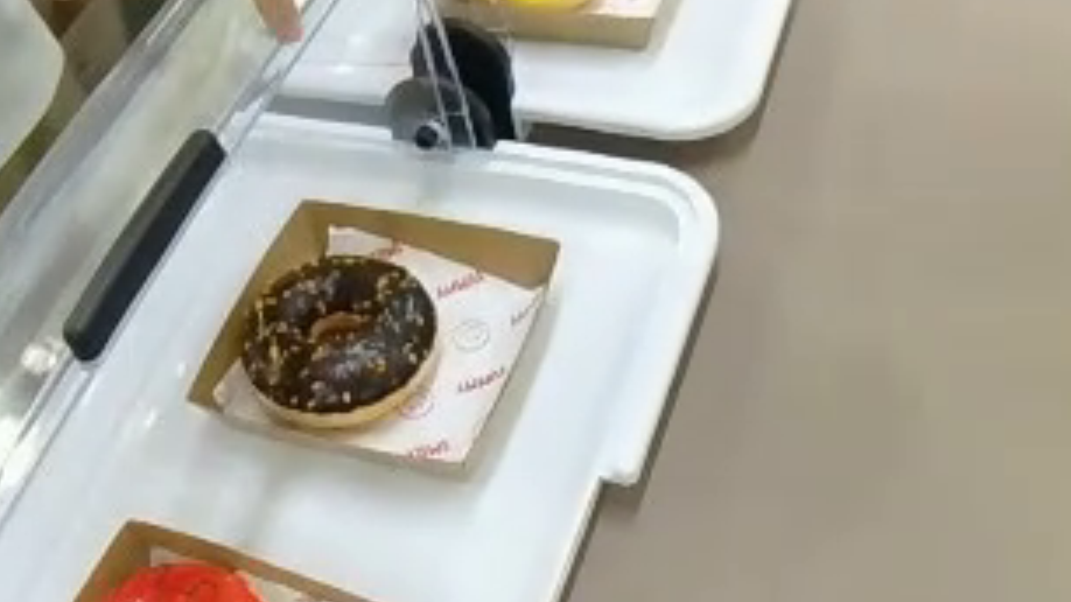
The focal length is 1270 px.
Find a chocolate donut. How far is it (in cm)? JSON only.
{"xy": [341, 330], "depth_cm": 58.6}
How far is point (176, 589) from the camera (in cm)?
50.8
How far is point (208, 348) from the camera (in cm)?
57.9
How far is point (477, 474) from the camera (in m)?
0.565
